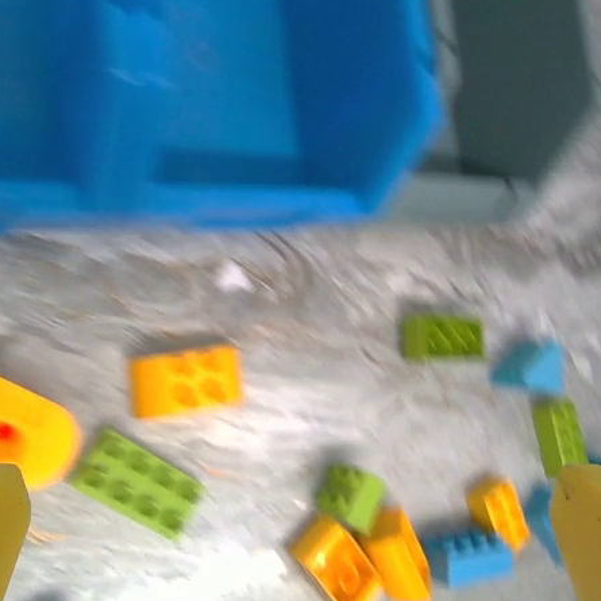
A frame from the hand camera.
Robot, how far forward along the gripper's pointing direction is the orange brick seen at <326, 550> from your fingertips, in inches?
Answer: Around 6 in to go.
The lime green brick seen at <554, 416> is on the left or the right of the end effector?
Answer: I'm going with right.
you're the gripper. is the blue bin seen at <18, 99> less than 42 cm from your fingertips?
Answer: Yes.
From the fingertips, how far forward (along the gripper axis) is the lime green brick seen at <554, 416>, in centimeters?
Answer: Around 28 cm to go.
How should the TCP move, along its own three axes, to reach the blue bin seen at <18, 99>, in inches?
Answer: Measured from the fingertips in the gripper frame, the blue bin seen at <18, 99> lies 5 in to the left, 2 in up and 8 in forward.
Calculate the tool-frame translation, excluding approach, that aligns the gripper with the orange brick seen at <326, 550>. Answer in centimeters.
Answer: The in-plane displacement from the gripper axis to the orange brick seen at <326, 550> amounts to 2 cm to the right and 20 cm down.
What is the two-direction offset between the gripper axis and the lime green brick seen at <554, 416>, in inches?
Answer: The gripper should go 9 in to the right and 8 in down.
